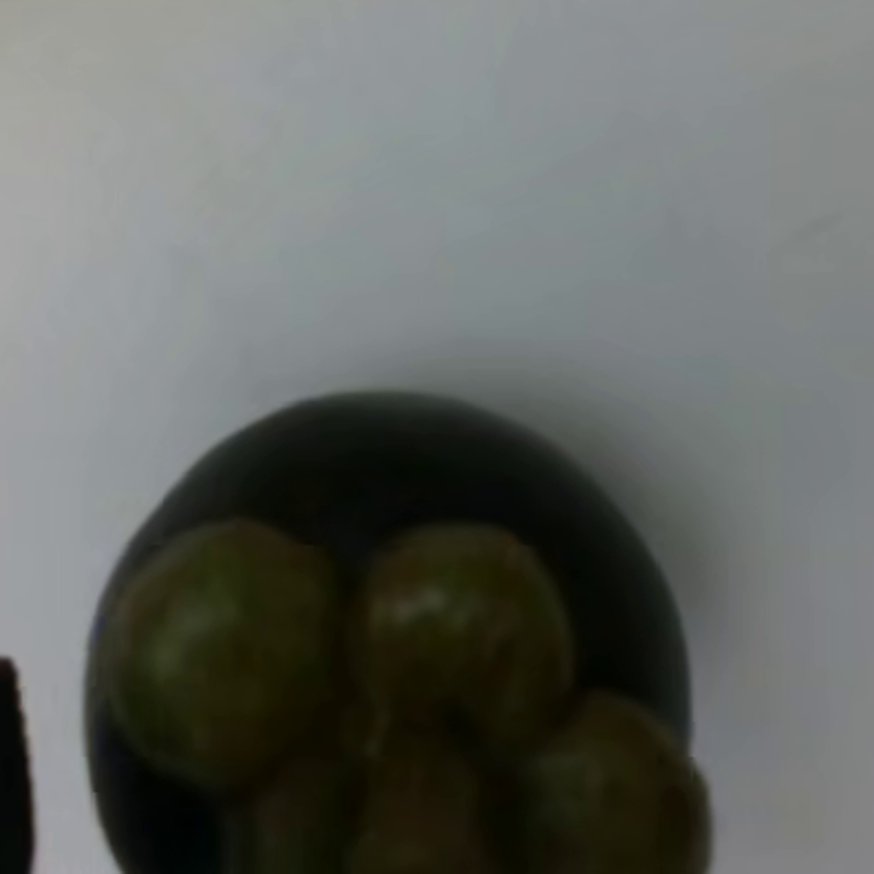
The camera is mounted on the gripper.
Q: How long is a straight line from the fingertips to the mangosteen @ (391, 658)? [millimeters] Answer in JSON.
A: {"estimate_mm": 11}
